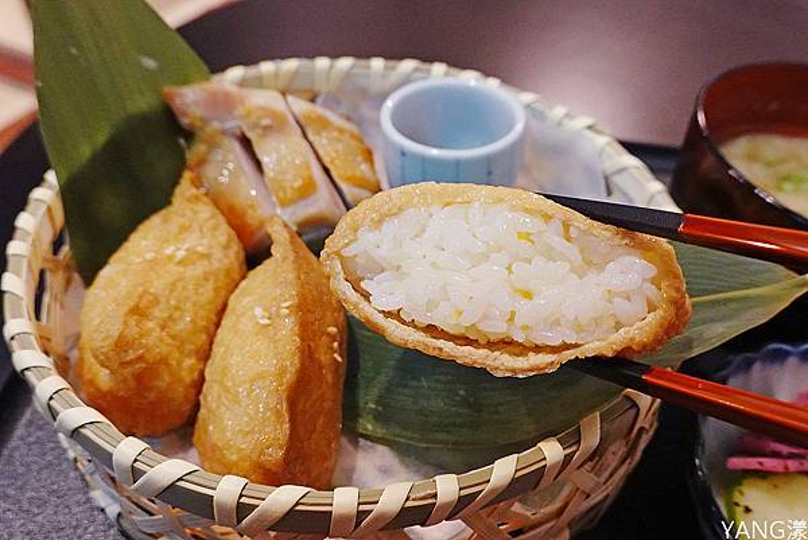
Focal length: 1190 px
nearer item, point 22,330 vs the blue ceramic cup ... point 22,330
the inari sushi at 501,278 range from camera (m) ... 0.28
nearest to cam (point 183,97|the fried tofu pouch at 275,373) ... fried tofu pouch at 275,373
